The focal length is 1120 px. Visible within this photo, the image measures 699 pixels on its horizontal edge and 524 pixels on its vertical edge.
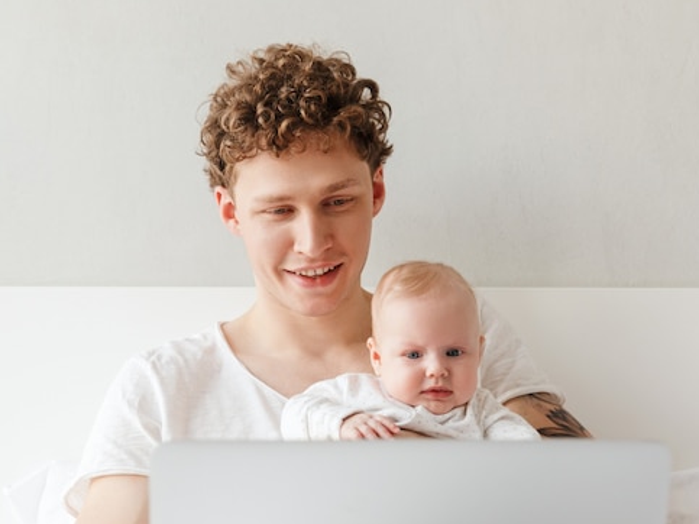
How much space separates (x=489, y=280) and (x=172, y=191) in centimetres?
62

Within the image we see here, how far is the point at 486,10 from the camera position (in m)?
2.18

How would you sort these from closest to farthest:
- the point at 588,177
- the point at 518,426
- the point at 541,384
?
the point at 518,426, the point at 541,384, the point at 588,177

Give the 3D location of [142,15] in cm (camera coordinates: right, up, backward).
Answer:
(-39, 47, -211)

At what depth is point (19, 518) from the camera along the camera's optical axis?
6.18 feet

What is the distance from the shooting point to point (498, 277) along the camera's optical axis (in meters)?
2.15

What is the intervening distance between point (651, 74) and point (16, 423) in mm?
1370

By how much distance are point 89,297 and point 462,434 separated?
2.66ft

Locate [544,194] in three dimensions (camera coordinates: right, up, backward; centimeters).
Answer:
(38, 13, -217)

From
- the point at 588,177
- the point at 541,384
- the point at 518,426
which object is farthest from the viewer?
the point at 588,177

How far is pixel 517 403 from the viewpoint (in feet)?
5.95

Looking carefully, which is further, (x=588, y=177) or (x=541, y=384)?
(x=588, y=177)

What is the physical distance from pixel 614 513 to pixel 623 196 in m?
1.31

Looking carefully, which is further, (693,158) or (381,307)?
(693,158)

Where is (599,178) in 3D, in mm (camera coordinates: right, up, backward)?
(485, 161, -2181)

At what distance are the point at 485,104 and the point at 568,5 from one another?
260 mm

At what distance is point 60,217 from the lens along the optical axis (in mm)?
2076

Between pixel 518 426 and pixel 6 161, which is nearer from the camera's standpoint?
pixel 518 426

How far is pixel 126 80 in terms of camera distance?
6.88 feet

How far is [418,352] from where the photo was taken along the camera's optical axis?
154cm

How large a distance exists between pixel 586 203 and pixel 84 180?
96 centimetres

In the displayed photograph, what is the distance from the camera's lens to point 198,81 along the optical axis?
6.93ft

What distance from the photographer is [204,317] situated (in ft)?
6.68
